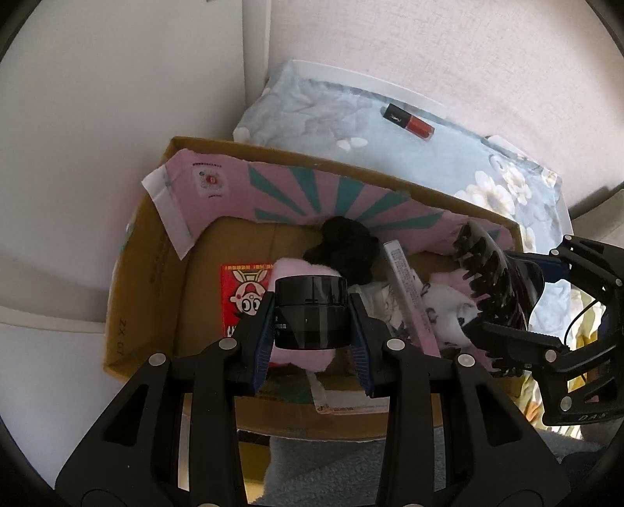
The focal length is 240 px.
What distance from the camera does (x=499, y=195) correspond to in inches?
12.23

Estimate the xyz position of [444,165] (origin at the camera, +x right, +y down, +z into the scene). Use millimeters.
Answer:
(218, -152, 325)

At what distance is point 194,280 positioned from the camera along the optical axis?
23.6 cm

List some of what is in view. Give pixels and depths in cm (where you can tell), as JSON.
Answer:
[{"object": "small black jar", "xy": [310, 312], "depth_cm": 10.1}, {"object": "cardboard box", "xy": [148, 273]}, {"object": "flowery cloth", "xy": [312, 105], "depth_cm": 32.4}, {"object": "red lip tube", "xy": [408, 122]}]

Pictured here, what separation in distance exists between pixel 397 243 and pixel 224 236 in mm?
181

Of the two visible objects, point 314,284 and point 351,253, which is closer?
point 314,284

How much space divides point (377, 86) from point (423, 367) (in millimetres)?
378

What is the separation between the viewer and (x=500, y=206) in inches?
11.92

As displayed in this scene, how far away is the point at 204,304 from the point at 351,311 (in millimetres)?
181

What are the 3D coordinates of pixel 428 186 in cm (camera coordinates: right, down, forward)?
(17.1, -10.5, 30.7)

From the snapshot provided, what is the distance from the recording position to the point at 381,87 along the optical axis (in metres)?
0.286

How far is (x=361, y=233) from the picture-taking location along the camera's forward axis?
0.715ft

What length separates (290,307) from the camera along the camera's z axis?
0.342ft

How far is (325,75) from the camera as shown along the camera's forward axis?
0.291 meters

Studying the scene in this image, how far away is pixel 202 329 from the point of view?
220 mm

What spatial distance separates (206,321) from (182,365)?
6.59 inches

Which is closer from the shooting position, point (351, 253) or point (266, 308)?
point (266, 308)
